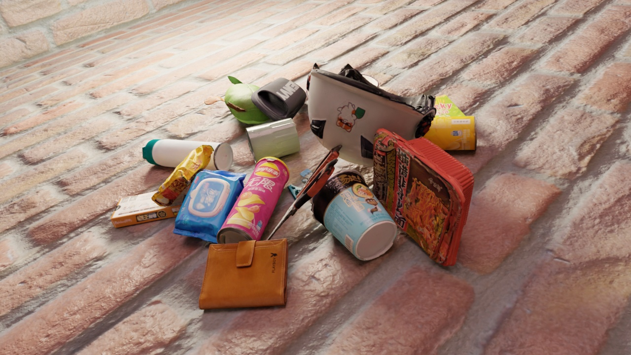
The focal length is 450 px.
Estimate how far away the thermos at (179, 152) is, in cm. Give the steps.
Edges: (142, 151), (233, 156)
Physical size parallel to the image plane: about 20.9 cm
Size in pixels = sqrt((233 - 142)^2 + (156 - 151)^2) = 91 px
Depth = focal length * physical size / size in pixels = 450 * 20.9 / 91 = 103.4 cm
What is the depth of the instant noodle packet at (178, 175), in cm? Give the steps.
Edges: (210, 145), (157, 203)
Physical size parallel to the image plane: about 15.6 cm
Size in pixels = sqrt((210 - 157)^2 + (203 - 145)^2) = 79 px
Depth = focal length * physical size / size in pixels = 450 * 15.6 / 79 = 88.9 cm
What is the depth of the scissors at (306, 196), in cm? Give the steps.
Edges: (338, 145), (270, 239)
Physical size parallel to the image plane: about 18.5 cm
Size in pixels = sqrt((338 - 270)^2 + (239 - 145)^2) = 116 px
Depth = focal length * physical size / size in pixels = 450 * 18.5 / 116 = 71.8 cm
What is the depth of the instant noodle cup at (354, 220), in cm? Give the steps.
Edges: (324, 184), (390, 247)
Physical size parallel to the image plane: about 14.6 cm
Size in pixels = sqrt((390 - 324)^2 + (247 - 184)^2) = 91 px
Depth = focal length * physical size / size in pixels = 450 * 14.6 / 91 = 72.2 cm
